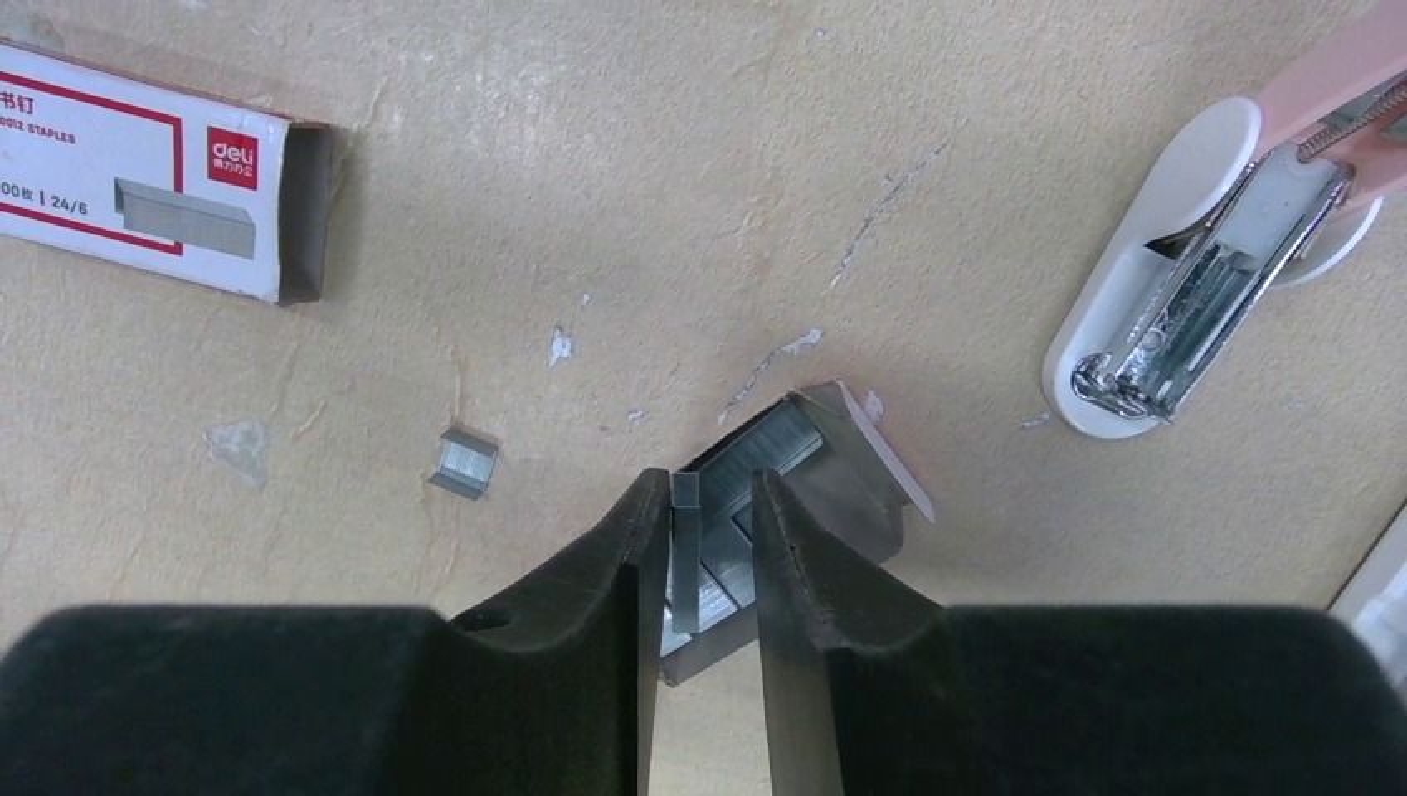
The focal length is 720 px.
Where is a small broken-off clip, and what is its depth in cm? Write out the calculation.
Pixel: (467, 463)
Opposite edges: (438, 453), (491, 471)
Span in the image = sqrt((491 - 438)^2 + (471 - 453)^2) = 56 px
Physical span ≈ 1.3 cm
Depth = focal length * physical span / span in the image = 720 * 1.3 / 56 = 16.7 cm
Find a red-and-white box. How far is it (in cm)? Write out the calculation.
Pixel: (150, 166)
Opposite edges: (135, 267), (180, 91)
Span in the image = sqrt((180 - 135)^2 + (267 - 91)^2) = 182 px
Physical span ≈ 3.7 cm
Depth = focal length * physical span / span in the image = 720 * 3.7 / 182 = 14.6 cm
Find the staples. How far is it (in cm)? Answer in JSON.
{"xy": [777, 448], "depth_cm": 15.0}
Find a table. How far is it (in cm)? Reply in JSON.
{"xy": [1029, 548], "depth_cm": 17.0}
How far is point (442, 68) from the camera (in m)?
0.146
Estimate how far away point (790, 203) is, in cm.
15.0
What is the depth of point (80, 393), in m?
0.172
